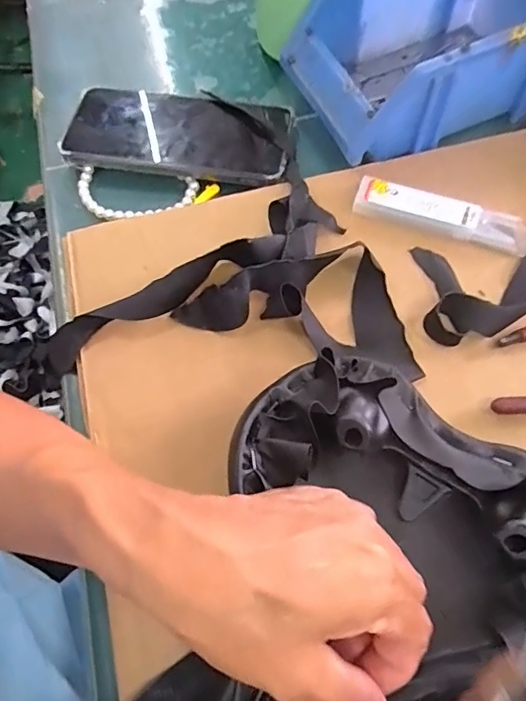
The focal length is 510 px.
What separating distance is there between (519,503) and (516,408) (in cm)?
8.2

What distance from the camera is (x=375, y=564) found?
0.557ft

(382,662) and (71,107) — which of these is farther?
(71,107)

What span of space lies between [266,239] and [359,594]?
216mm

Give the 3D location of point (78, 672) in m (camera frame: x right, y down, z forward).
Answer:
(-0.109, 0.190, 0.291)

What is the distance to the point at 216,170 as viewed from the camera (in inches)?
14.41

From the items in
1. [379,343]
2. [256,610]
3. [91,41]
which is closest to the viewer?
[256,610]

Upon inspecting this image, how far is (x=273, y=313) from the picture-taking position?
1.035ft

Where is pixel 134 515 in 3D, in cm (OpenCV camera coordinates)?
(-4.4, 5.8, 17.4)

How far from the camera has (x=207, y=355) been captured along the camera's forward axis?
1.044 feet

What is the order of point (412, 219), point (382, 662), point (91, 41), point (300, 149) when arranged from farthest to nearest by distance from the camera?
point (91, 41), point (300, 149), point (412, 219), point (382, 662)

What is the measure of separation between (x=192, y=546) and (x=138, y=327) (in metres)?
0.181

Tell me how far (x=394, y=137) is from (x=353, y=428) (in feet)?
0.744

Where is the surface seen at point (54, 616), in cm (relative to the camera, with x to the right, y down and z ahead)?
(-13.0, 16.7, 31.0)

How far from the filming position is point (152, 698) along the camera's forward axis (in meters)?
0.239

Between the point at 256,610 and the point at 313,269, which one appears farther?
the point at 313,269

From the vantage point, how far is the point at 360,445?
0.228 metres

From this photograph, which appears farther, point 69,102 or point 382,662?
point 69,102

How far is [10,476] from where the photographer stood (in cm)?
20.0

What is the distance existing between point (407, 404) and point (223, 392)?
0.113 m

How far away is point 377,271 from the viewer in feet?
1.070

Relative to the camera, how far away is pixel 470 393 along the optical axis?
298mm

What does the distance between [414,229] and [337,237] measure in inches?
1.97
